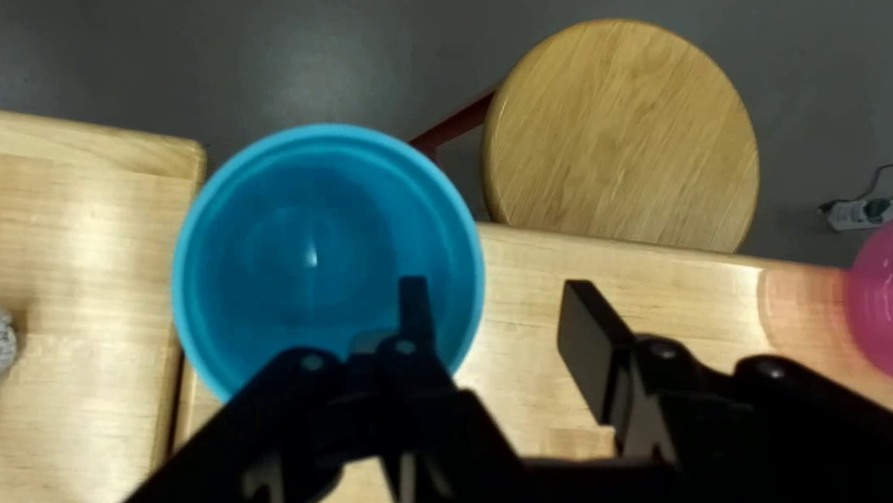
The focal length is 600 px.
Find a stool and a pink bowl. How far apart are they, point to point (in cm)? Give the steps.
Stool: at (621, 152), depth ~ 67.3 cm
Pink bowl: at (885, 273), depth ~ 32.0 cm
Offset across the image ~ 12.4 cm
Depth offset = 67.3 - 32.0 = 35.3 cm
Total distance = sqrt(offset across the image**2 + depth offset**2) = sqrt(12.4**2 + 35.3**2) = 37.4 cm
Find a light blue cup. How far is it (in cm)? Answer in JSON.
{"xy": [323, 257], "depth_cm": 23.1}
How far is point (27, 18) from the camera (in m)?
1.238
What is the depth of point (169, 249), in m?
0.282
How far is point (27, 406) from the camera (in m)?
0.269
